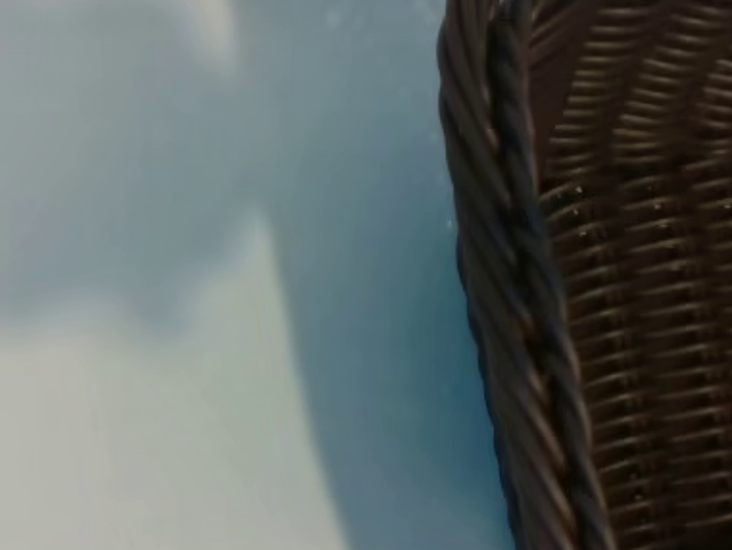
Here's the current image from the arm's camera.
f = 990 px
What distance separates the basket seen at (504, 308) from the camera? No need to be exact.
It's roughly 15 centimetres from the lens.
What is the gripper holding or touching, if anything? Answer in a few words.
Nothing visible; no gripper in view
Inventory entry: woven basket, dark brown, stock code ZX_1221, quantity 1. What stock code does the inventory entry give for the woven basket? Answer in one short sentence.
The stock code is ZX_1221.
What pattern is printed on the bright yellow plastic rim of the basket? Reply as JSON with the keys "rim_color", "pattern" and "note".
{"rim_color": "dark brown", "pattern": null, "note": "The rim is not bright yellow; it is dark brown and braided, with no printed pattern."}
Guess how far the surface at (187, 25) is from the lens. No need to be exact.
About 22 centimetres.
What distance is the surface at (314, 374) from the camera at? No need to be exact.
Maybe 22 centimetres.
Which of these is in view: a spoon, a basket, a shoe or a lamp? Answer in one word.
Basket
